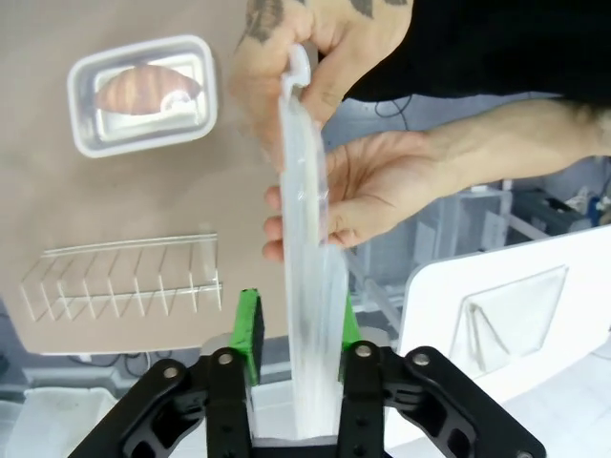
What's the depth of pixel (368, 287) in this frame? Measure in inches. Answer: Approximately 44.4 in.
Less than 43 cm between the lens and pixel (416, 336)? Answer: No
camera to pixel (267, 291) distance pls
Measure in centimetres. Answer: 56.6 cm or so.
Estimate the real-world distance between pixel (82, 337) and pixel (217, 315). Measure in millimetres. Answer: Best guess: 262 mm.
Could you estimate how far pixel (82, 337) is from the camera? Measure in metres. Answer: The camera is 0.516 m from pixel (82, 337).
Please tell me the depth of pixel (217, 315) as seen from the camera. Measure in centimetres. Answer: 56.0 cm, roughly.
